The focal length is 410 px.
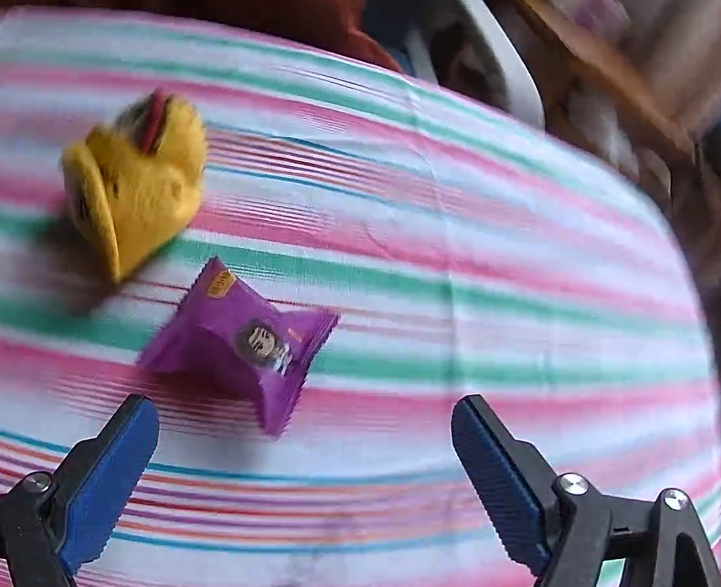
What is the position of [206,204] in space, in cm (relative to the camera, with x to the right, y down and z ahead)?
(-7.3, -4.3, 18.3)

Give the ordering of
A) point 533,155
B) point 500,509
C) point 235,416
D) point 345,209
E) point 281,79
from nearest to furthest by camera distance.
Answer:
point 500,509
point 235,416
point 345,209
point 281,79
point 533,155

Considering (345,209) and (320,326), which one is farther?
(345,209)

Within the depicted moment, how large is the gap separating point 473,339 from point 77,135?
0.784 feet

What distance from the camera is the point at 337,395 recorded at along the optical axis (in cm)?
16.9

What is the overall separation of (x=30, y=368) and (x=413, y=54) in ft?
2.848

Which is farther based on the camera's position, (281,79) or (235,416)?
(281,79)

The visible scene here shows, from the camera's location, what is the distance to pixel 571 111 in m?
0.735

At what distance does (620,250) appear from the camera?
32.3cm

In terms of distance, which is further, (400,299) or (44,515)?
(400,299)

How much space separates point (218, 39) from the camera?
24.1cm

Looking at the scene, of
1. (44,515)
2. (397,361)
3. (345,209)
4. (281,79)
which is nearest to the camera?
(44,515)

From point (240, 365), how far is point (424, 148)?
0.198 metres

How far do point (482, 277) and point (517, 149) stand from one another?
0.504 feet

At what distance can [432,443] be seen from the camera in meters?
0.176

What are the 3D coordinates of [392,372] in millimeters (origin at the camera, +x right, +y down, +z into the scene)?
(15, 36, 184)

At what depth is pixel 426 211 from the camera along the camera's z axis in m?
0.237

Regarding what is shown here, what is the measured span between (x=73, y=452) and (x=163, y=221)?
10.5cm

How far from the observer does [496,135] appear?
0.312 m

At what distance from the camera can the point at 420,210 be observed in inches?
9.24

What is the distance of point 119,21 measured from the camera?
21.7 cm

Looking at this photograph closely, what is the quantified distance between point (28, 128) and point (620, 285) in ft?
1.421

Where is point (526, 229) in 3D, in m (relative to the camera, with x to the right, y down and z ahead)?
(0.117, -0.043, 0.269)
